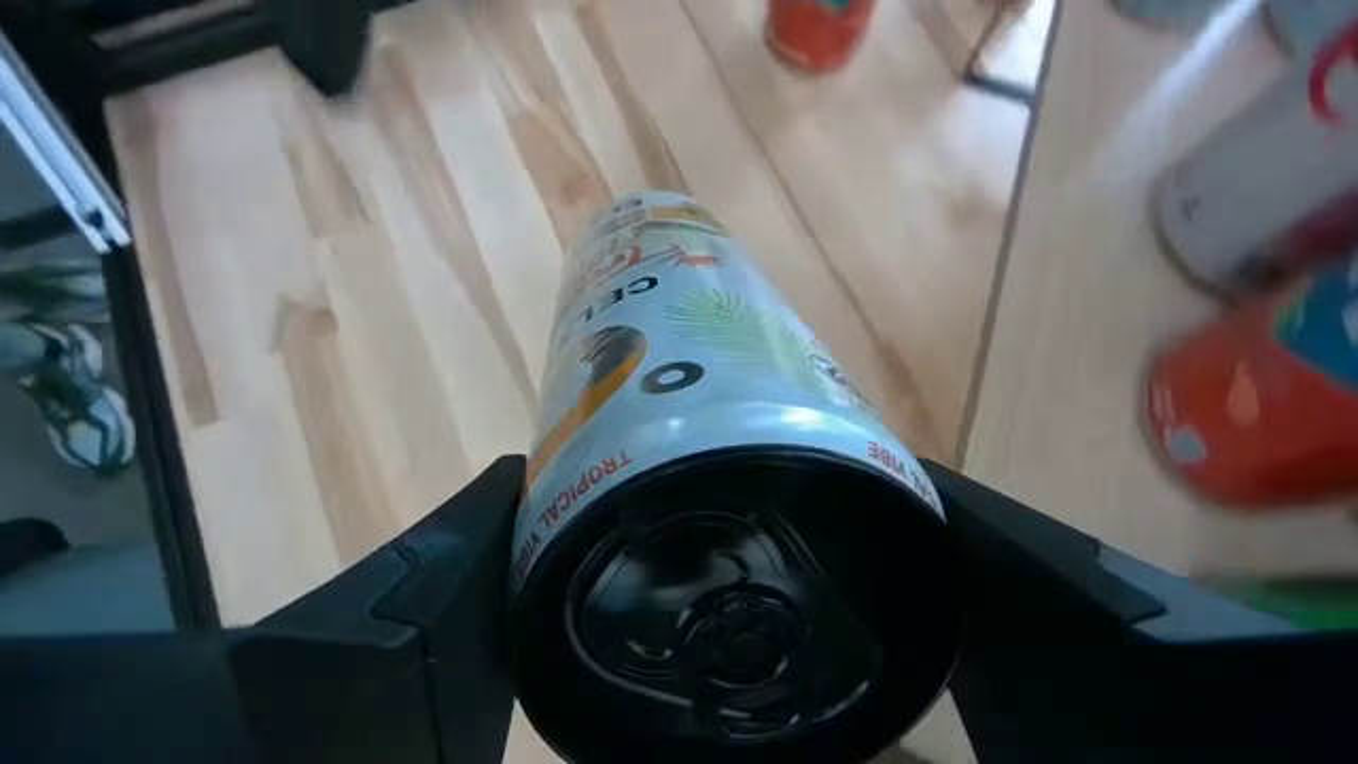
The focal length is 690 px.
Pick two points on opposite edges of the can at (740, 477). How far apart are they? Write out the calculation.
Actual span ≈ 4.9 cm
Endpoints: (527, 477), (928, 477)
Span in pixels = 928 − 527 = 401 px
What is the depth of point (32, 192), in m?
0.409
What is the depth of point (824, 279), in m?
0.404
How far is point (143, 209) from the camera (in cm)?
41.3
